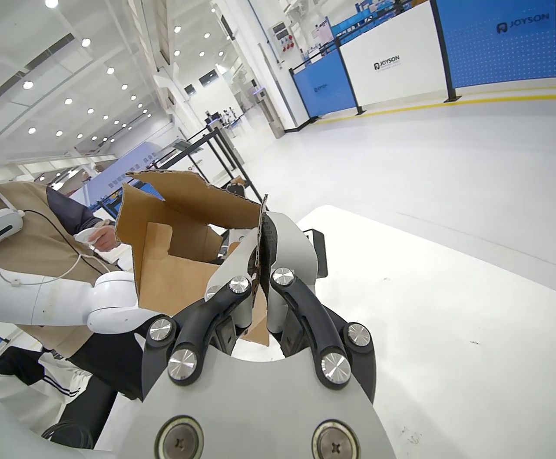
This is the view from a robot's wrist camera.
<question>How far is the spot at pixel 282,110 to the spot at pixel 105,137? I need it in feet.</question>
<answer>16.0</answer>
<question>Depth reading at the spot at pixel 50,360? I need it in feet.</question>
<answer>3.5</answer>
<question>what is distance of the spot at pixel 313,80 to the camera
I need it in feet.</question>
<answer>11.9</answer>
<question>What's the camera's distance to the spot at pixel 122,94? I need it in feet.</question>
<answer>17.3</answer>
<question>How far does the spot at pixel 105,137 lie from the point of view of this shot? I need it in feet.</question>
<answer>18.3</answer>
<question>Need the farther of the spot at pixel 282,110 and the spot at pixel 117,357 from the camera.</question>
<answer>spot at pixel 282,110</answer>
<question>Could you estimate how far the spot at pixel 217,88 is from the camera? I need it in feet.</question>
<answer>17.1</answer>
